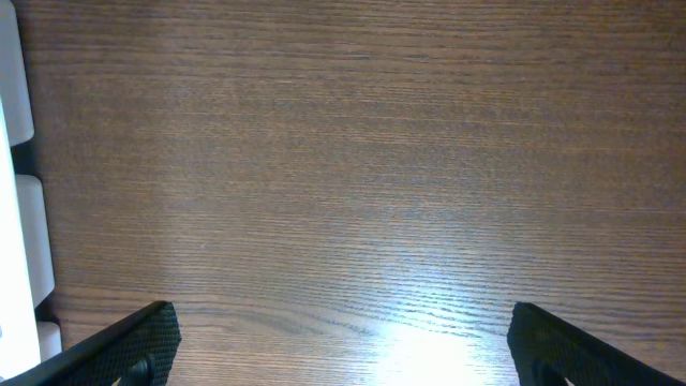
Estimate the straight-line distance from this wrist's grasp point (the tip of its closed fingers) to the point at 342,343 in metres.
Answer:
0.170

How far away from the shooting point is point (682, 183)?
0.733 ft

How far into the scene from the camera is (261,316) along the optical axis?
0.801ft

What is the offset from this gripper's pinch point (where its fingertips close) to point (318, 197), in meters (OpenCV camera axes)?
(-0.013, -0.031, 0.132)

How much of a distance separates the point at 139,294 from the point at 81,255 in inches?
1.83

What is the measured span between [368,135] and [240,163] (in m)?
0.083

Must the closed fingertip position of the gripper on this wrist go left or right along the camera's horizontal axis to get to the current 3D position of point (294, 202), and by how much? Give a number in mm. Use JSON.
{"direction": "left", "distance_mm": 30}

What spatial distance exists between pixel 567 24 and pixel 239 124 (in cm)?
20.6

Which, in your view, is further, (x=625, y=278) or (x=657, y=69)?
(x=625, y=278)

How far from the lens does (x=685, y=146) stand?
0.219m

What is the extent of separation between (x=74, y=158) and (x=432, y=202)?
233mm

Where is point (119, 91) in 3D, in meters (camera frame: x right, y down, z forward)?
(-0.136, -0.062, 0.213)

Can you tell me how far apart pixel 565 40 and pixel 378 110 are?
11.8cm

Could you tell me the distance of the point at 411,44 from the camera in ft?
0.679

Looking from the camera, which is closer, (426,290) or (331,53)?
(331,53)

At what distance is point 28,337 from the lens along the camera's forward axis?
18.8 centimetres

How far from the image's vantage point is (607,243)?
0.762ft

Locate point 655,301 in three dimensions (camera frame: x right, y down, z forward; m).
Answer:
(0.220, 0.077, 0.241)

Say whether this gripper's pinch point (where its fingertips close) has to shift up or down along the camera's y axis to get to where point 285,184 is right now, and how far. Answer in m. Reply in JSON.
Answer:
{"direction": "up", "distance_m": 0.039}

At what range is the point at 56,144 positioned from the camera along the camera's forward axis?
0.220 meters

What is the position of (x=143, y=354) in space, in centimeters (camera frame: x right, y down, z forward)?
(-4.5, 3.8, 7.9)

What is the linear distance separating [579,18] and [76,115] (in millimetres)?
312

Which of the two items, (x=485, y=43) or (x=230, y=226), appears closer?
(x=485, y=43)

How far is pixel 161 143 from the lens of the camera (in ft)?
0.720

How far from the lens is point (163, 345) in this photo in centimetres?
8.8
